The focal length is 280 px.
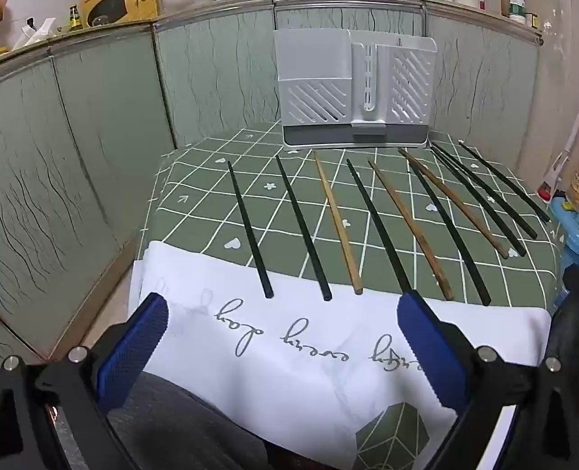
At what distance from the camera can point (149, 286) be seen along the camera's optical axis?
0.232 metres

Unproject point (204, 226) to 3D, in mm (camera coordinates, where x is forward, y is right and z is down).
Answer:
(288, -91, -8)

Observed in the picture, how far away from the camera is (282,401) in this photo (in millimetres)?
161

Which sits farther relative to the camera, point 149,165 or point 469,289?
point 149,165

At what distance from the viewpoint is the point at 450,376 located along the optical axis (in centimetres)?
6.5

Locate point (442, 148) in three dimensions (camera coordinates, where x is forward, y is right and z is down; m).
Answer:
(0.415, 0.267, -0.148)

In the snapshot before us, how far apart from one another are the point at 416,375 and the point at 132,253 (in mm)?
944

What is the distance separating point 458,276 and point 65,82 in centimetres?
87.0

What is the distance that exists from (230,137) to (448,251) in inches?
15.55

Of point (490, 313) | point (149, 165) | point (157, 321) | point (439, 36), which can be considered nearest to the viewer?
point (157, 321)

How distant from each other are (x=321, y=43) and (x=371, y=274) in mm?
316

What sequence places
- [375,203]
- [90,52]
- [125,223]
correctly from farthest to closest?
[125,223], [90,52], [375,203]

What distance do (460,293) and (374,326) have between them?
8.7 centimetres

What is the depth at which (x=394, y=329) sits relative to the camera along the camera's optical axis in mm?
186

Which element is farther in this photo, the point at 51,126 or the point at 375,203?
the point at 51,126

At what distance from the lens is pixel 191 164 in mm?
389

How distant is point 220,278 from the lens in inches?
9.12

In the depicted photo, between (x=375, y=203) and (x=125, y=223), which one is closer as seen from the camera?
(x=375, y=203)

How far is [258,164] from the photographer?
38.2cm

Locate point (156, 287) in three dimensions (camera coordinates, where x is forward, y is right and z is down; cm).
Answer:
(22.8, -12.0, 4.9)

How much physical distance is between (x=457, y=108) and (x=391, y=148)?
0.544m

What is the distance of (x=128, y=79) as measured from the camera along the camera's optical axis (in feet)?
2.244

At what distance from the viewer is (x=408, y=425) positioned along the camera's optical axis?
13.6 centimetres
